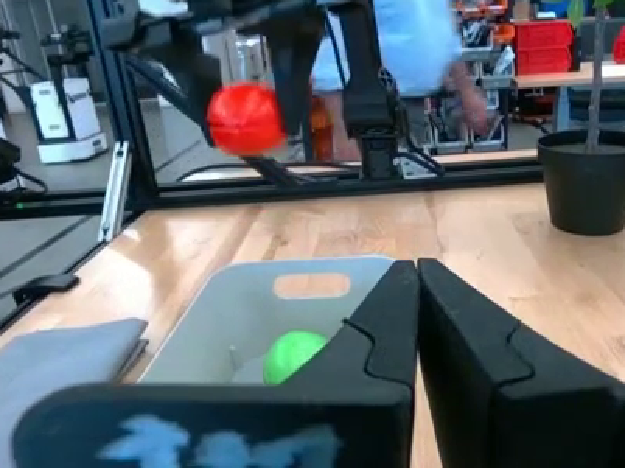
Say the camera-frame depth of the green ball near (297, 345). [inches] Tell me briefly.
Somewhere near 13.0 inches.
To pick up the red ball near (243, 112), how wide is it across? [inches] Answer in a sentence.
My estimate is 1.9 inches.
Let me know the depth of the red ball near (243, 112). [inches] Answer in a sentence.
It's roughly 12.6 inches from the lens.
